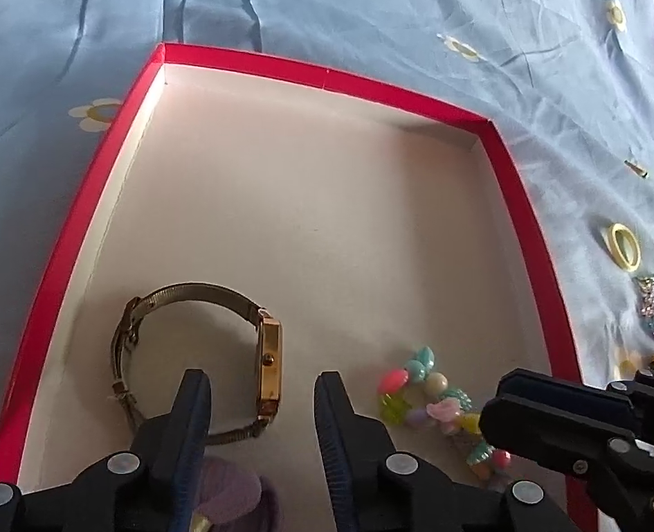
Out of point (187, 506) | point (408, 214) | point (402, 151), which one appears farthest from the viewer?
point (402, 151)

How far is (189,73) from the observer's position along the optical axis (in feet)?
0.716

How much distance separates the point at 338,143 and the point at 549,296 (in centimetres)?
13.8

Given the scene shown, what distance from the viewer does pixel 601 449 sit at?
0.097 metres

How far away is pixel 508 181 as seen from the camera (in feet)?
0.763

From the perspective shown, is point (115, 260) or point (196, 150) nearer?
point (115, 260)

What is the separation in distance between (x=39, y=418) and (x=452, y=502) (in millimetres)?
121

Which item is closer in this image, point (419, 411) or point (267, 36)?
point (419, 411)

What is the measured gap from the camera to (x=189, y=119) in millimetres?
209

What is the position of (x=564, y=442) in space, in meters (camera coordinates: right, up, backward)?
(0.073, -0.051, -0.106)

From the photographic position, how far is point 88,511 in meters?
0.056

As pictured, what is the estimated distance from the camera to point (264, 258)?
0.178 meters

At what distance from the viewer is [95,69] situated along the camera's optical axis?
0.763 ft

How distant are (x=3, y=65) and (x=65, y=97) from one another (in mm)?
84

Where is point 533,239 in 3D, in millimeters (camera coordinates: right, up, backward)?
(109, 14, -206)

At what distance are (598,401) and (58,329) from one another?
0.188m

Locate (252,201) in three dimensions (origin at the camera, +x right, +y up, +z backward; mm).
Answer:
(-34, 29, -193)

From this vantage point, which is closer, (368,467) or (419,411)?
(368,467)

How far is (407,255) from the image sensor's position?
0.203 metres

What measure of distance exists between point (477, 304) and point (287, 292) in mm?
94

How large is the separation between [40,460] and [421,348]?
0.499 feet

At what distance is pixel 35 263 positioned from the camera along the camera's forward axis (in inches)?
5.35

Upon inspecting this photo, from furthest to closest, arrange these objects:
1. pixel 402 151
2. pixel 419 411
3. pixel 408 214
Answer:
pixel 402 151 → pixel 408 214 → pixel 419 411
